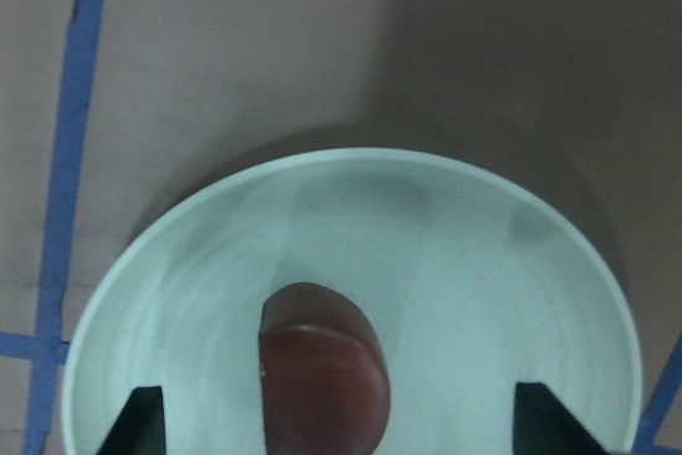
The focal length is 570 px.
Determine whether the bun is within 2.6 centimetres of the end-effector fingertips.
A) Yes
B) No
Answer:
A
